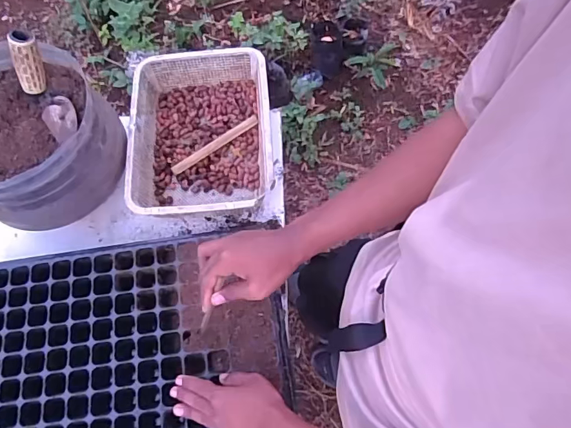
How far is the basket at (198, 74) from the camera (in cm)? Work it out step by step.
Edge pixels: (200, 51), (200, 214)
Physical span ≈ 26.6 cm
Span in pixels = 214 - 51 = 163 px
Focal length ≈ 450 px
Depth = focal length * physical span / span in pixels = 450 * 26.6 / 163 = 73.4 cm
